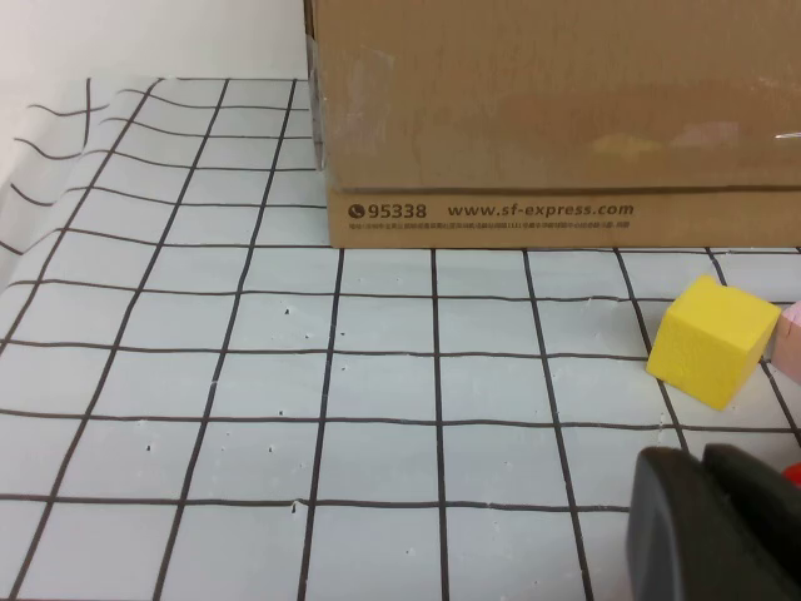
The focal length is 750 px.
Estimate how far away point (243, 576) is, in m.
0.271
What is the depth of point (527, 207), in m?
0.400
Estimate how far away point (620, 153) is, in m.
0.376
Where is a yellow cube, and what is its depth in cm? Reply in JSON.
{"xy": [715, 342], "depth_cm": 32.5}
